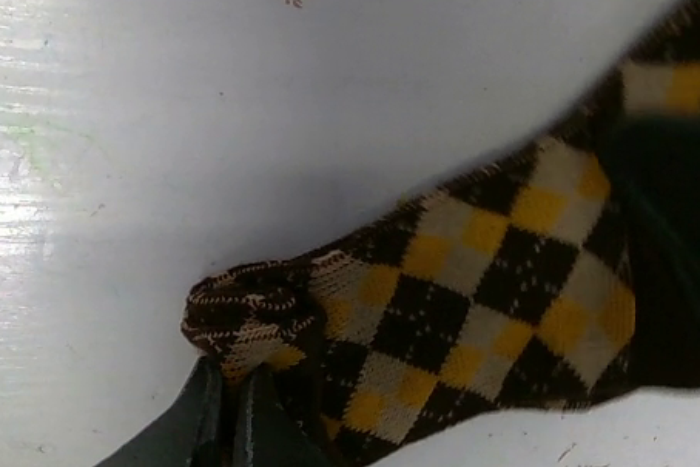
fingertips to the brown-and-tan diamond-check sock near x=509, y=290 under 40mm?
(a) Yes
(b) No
b
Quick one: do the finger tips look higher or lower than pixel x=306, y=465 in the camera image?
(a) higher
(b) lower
a
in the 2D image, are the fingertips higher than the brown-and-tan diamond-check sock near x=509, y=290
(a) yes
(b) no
b
